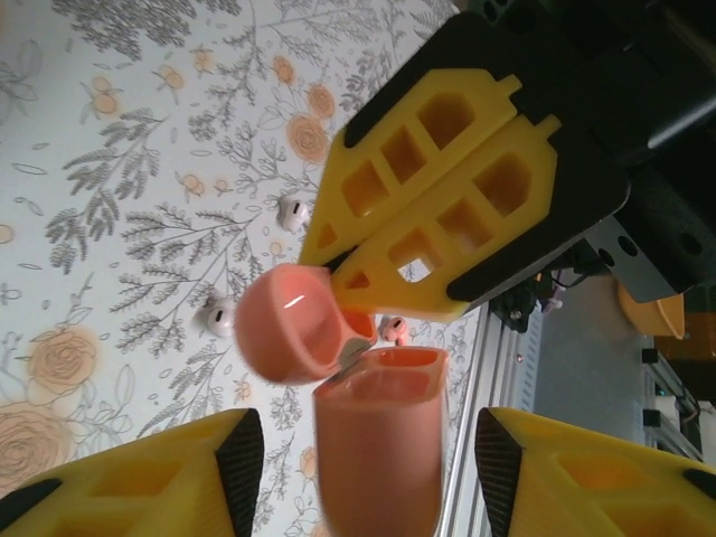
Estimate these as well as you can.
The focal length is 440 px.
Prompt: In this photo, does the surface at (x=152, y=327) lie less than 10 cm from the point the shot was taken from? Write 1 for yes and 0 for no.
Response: 0

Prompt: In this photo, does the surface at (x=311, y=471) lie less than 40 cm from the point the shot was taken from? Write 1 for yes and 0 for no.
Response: 1

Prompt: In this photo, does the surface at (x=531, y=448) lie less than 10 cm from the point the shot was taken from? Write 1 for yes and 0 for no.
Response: 1

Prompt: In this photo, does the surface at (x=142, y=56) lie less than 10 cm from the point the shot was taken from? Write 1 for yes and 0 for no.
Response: 0

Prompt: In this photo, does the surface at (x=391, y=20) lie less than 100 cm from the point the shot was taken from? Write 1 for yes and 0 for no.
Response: 1

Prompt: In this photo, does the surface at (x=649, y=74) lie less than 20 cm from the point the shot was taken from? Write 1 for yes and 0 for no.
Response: 1

